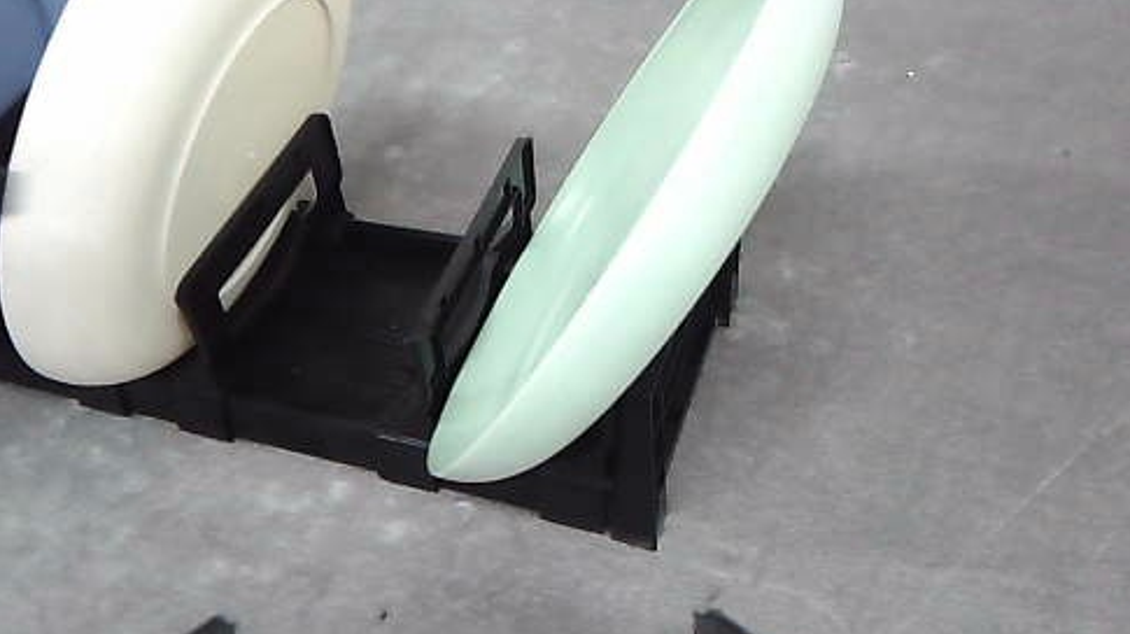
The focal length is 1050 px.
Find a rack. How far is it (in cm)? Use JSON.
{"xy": [334, 360], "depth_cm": 42.9}
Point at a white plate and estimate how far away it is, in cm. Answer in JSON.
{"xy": [660, 196], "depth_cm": 23.7}
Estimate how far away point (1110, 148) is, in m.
0.448
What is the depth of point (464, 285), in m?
0.362
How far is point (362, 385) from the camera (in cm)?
41.8
